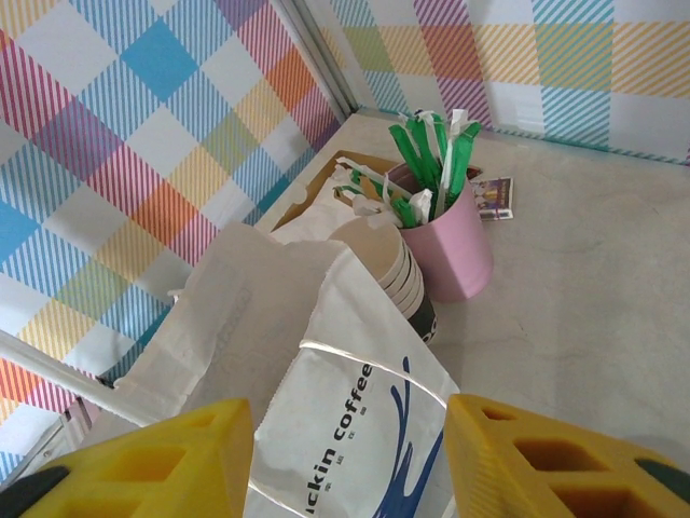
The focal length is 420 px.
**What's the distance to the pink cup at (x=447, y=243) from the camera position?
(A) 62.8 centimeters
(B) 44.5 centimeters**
(B) 44.5 centimeters

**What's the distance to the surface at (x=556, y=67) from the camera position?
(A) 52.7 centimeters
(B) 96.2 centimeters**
(A) 52.7 centimeters

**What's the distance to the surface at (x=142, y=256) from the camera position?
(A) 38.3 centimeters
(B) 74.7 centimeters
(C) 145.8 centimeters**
(B) 74.7 centimeters

